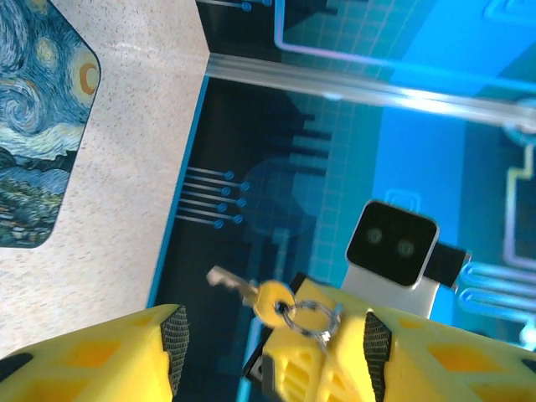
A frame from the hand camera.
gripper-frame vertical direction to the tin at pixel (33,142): up
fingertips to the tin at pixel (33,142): 16.5 cm
